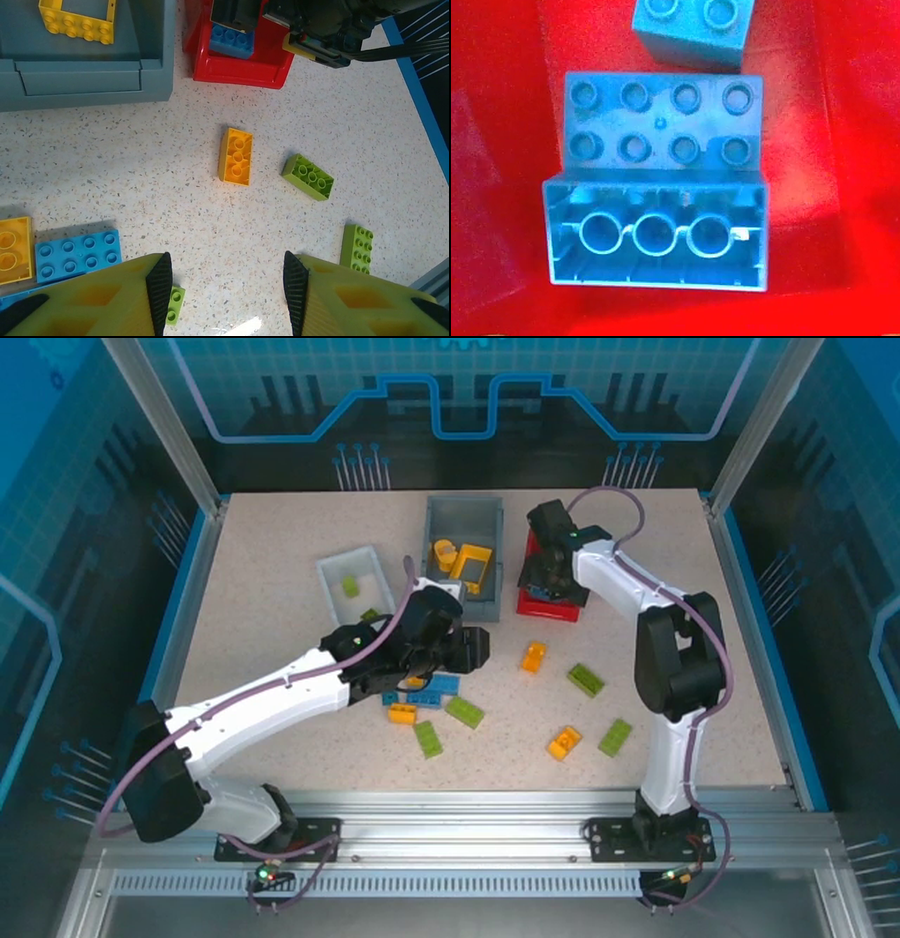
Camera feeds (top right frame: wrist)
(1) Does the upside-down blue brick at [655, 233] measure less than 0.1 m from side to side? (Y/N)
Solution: Y.
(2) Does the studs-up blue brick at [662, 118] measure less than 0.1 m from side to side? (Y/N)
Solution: Y.
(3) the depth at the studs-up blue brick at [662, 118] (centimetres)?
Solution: 13.9 cm.
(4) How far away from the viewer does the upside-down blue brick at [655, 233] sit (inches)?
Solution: 5.2 in.
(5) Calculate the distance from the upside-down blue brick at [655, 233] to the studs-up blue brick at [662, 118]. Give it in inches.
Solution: 1.4 in.
